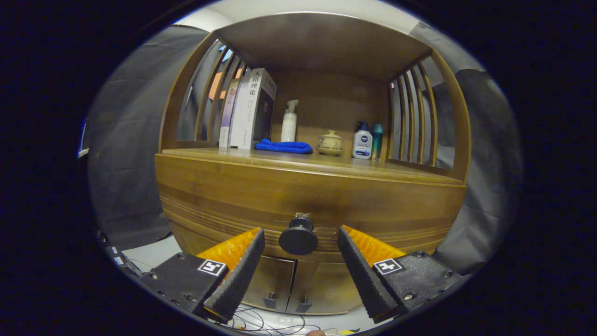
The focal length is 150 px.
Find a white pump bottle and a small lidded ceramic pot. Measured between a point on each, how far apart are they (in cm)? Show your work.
White pump bottle: at (288, 121), depth ≈ 53.5 cm
Small lidded ceramic pot: at (330, 141), depth ≈ 53.4 cm
Gap in the image plane ≈ 17.6 cm
Depth gap = 53.5 − 53.4 = 0.1 cm
Straight-line distance = √(gap in the image plane² + depth gap²) = √(17.6² + 0.1²) = 17.6 cm
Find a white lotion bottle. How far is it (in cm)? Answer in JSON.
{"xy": [362, 141], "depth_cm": 51.5}
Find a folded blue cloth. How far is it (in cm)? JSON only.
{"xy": [284, 146], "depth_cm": 50.1}
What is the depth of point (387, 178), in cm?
14.4
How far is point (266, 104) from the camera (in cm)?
47.5
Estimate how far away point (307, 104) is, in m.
0.577
